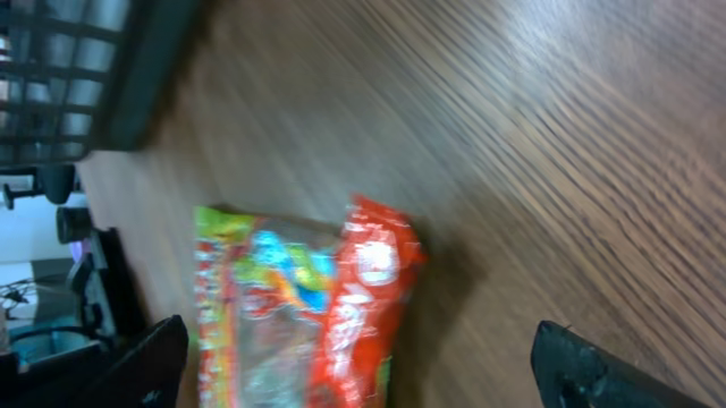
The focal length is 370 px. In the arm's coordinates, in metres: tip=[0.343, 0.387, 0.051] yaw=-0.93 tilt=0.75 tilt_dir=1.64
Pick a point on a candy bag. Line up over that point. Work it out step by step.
Candy bag: pixel (379, 256)
Going straight down, the gripper lands at: (459, 284)
Error right in the image ~ -0.014 m
Error up in the image ~ 0.015 m
Image right, in the arm's axes = (cos(yaw), sin(yaw)) = (cos(-0.93), sin(-0.93)) = (0.598, -0.802)
Image up, in the arm's axes = (-sin(yaw), cos(yaw)) = (0.802, 0.598)
Move = error right * image right + error up * image up = -0.014 * (0.598, -0.802) + 0.015 * (0.802, 0.598) = (0.004, 0.020) m
Goal = tip + move = (0.343, 0.387) + (0.004, 0.020) = (0.347, 0.407) m
Distance to move = sqrt(0.004**2 + 0.020**2) = 0.02040 m
Lined up already (within 0.02 m)? 0.02040 >= 0.02, so no
